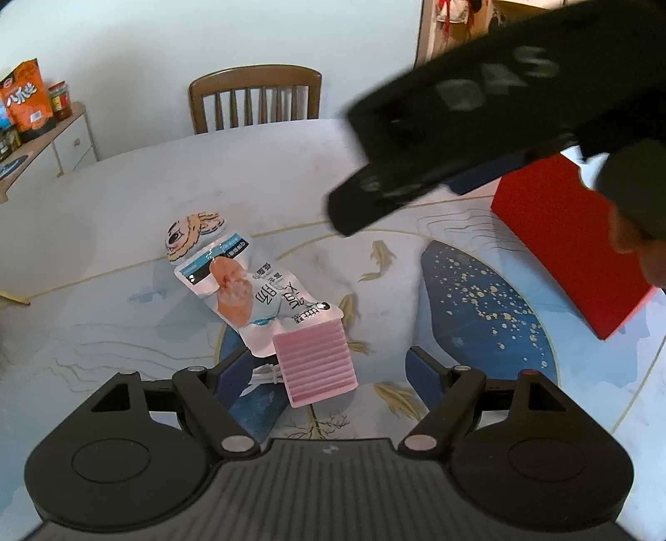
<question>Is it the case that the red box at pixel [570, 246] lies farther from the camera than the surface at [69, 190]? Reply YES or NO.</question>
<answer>NO</answer>
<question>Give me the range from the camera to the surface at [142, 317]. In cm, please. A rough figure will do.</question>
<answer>20 centimetres</answer>
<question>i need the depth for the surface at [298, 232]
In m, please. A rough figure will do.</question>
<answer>0.28 metres</answer>
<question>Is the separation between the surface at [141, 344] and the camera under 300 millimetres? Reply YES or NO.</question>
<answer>YES</answer>
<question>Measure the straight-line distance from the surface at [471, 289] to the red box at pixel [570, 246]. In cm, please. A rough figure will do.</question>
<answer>12 centimetres</answer>
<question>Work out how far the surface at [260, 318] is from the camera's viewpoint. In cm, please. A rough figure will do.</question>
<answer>19 centimetres</answer>
